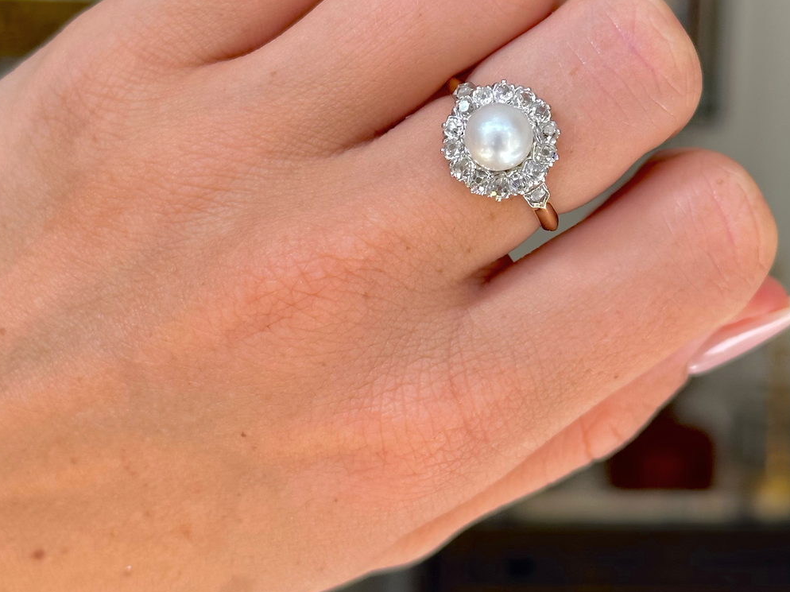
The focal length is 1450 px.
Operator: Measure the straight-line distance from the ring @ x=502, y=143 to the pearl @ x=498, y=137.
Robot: roughly 0.1 centimetres
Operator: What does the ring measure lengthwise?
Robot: roughly 2.0 centimetres
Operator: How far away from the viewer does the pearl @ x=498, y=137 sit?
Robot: roughly 15.4 centimetres
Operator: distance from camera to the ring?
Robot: roughly 15.4 centimetres
